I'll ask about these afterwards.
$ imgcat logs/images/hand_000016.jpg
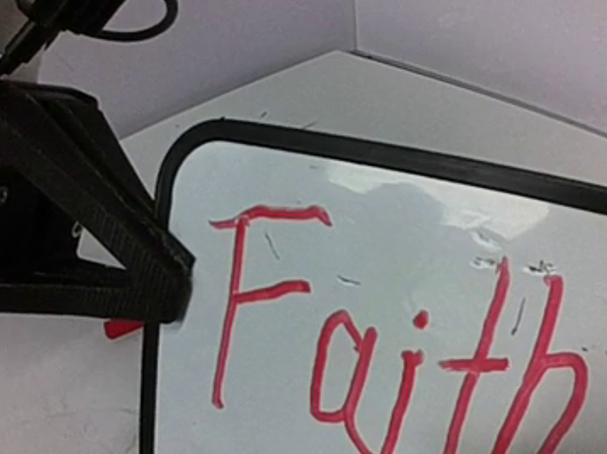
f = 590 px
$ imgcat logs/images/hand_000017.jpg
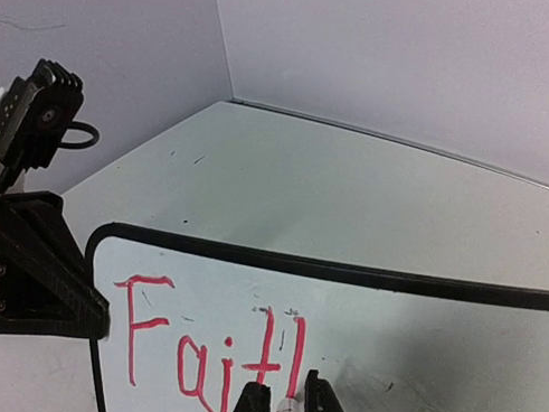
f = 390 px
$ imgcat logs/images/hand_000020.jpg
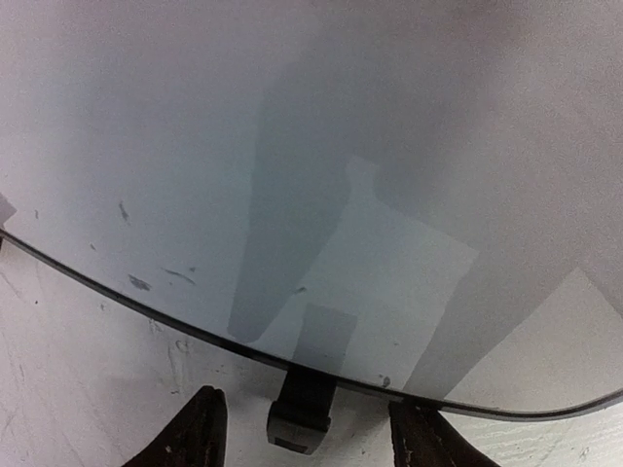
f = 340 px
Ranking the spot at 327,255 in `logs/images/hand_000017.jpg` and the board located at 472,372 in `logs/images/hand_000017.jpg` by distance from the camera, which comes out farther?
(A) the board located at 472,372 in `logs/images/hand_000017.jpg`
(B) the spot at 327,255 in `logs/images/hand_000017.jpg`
(B) the spot at 327,255 in `logs/images/hand_000017.jpg`

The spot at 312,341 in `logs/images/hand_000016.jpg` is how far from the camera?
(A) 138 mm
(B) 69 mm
(A) 138 mm

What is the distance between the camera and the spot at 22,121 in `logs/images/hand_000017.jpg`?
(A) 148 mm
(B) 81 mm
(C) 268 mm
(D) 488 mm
(A) 148 mm

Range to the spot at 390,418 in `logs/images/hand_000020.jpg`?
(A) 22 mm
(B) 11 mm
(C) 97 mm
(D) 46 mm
(C) 97 mm

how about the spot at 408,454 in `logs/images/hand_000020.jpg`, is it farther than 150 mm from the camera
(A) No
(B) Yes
(A) No

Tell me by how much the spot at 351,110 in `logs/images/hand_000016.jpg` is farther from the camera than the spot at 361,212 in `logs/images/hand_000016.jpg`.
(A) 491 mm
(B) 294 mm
(A) 491 mm

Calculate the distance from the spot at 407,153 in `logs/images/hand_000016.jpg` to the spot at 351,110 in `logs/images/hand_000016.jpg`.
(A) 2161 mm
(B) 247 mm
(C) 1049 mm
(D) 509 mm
(D) 509 mm

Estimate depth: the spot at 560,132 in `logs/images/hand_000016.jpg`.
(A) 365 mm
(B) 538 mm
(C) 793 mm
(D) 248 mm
(B) 538 mm

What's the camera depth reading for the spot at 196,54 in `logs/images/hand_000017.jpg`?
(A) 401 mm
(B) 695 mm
(B) 695 mm

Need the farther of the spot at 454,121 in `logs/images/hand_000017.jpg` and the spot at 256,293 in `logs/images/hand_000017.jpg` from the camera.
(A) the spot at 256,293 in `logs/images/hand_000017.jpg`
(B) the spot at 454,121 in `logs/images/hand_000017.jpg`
(B) the spot at 454,121 in `logs/images/hand_000017.jpg`

